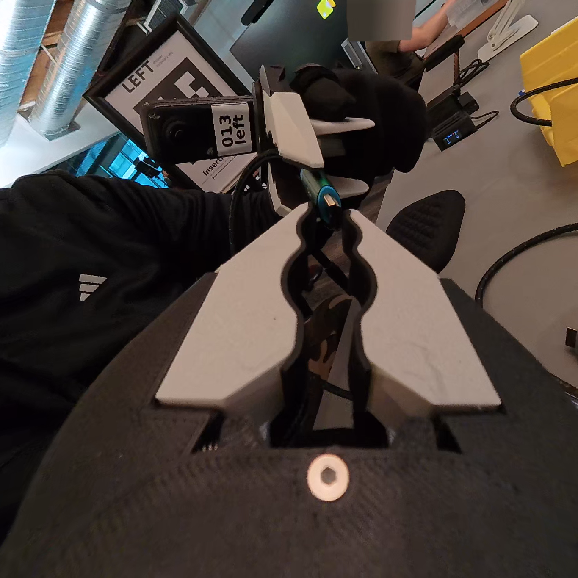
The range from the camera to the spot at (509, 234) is 0.35 m.
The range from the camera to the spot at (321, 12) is 2.97 m.
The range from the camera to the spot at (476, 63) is 0.86 m.
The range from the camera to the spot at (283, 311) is 0.09 m.
